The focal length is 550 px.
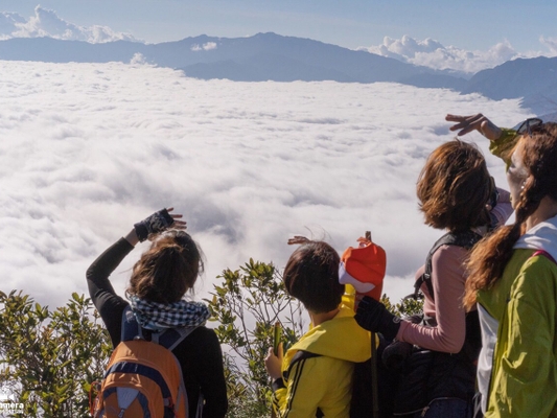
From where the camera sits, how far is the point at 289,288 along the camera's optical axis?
2.28 m

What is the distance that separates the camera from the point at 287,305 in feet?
13.3

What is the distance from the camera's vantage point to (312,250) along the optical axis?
7.44 ft

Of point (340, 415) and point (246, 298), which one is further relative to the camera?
point (246, 298)

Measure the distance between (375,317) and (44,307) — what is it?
2.68 meters

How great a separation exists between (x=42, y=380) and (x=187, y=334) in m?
1.69

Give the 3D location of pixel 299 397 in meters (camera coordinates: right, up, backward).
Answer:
(0.08, -0.73, -2.12)

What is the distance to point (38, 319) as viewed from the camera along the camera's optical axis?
369 centimetres

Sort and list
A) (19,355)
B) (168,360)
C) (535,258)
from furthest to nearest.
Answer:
(19,355) → (168,360) → (535,258)

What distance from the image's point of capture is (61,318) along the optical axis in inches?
150

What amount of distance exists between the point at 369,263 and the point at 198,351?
78cm

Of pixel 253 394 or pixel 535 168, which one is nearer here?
pixel 535 168

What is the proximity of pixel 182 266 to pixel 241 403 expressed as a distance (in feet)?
6.33

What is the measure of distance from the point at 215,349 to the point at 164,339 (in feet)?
0.70

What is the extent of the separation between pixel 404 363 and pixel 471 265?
547 mm

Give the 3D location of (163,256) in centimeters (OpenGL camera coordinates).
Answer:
(-47, -19, -226)

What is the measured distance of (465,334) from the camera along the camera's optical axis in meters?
2.05

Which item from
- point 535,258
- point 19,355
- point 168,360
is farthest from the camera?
point 19,355

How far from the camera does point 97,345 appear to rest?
12.4ft

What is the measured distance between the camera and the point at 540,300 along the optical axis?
5.23ft

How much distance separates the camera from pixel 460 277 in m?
1.97

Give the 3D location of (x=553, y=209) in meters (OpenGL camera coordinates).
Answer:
(0.88, 0.00, -1.76)

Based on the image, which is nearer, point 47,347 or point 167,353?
point 167,353
